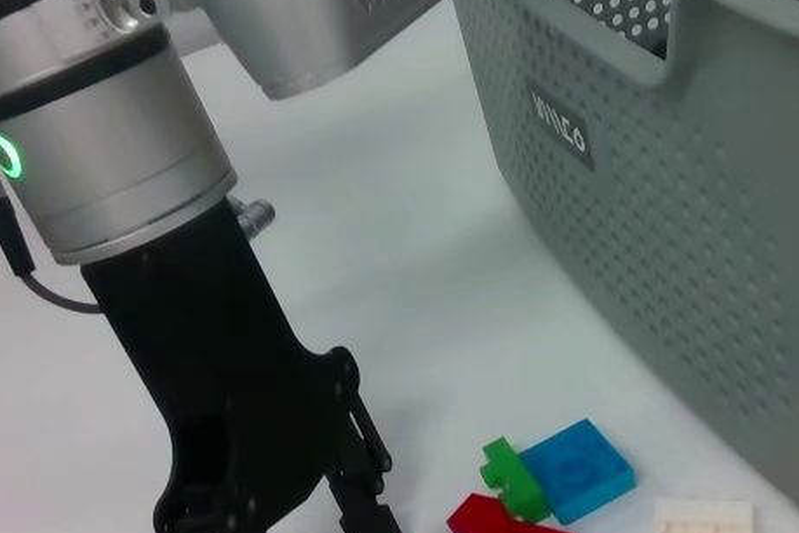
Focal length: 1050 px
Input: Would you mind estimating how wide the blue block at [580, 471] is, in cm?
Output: 2.9 centimeters.
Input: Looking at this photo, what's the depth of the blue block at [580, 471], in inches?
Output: 14.8 inches.
